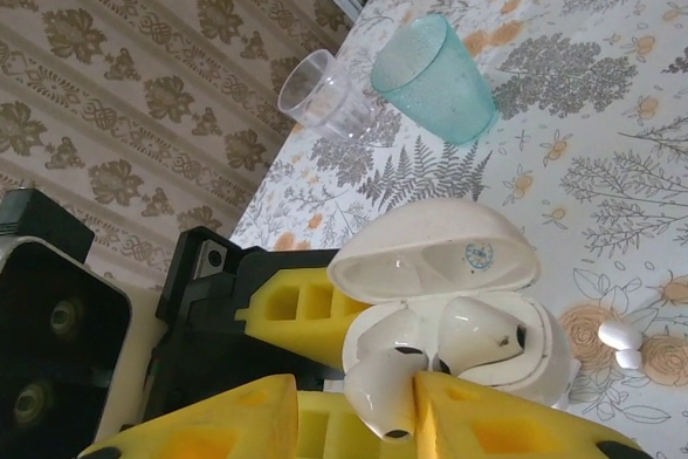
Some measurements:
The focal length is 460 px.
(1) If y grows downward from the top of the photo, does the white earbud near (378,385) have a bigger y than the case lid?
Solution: yes
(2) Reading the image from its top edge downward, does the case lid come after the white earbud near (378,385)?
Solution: no
